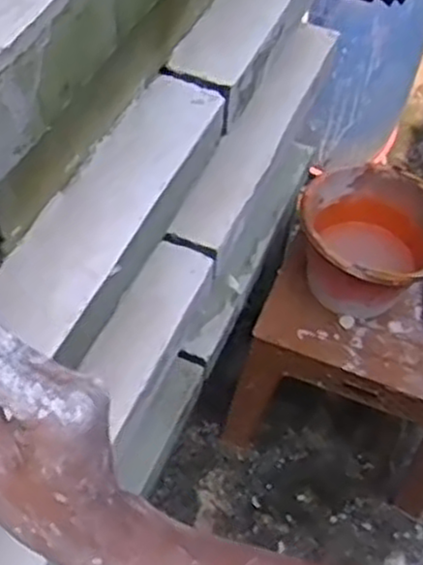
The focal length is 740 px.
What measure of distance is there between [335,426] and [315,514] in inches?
8.46

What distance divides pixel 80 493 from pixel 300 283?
3.709 ft

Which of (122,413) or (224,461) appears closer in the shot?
(122,413)

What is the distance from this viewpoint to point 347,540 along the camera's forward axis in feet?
5.263

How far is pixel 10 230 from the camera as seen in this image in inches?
26.05

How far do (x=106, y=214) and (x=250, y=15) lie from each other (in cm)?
36.2

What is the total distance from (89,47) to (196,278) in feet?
1.868

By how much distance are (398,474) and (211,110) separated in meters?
1.159

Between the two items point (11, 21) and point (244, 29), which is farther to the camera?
point (244, 29)

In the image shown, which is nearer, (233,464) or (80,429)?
(80,429)

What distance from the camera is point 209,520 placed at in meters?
1.631

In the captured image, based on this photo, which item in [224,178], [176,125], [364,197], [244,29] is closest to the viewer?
[176,125]

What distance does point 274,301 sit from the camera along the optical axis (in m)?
1.425

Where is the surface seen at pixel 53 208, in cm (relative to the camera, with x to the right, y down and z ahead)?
(-15.0, -6.9, 72.0)

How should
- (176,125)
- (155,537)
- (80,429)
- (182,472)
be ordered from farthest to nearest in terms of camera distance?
(182,472)
(176,125)
(155,537)
(80,429)

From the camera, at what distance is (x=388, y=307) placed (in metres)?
1.455

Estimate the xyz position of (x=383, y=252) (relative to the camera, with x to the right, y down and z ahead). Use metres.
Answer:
(0.346, -0.059, 1.488)

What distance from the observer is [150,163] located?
77.5cm

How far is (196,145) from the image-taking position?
821 mm

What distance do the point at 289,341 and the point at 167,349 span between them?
1.492 ft

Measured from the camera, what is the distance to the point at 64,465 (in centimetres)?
34.5

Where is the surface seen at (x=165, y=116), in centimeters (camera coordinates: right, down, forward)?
(-5.0, -17.8, 81.8)

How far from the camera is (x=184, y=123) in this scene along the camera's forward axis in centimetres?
82.4
